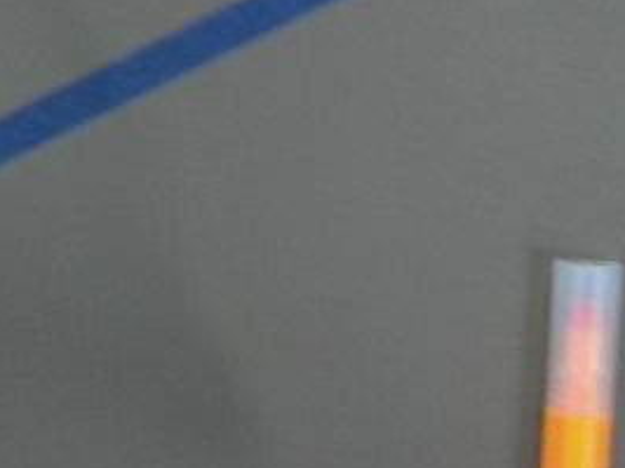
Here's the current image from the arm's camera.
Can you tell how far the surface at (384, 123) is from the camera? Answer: 265 mm
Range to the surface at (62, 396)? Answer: 275 mm
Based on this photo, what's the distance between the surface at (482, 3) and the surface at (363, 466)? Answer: 118 mm
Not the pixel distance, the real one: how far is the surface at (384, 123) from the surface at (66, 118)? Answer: 77 mm
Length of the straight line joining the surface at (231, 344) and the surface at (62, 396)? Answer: 44 mm
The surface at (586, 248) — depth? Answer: 265 mm
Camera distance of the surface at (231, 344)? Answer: 272 mm
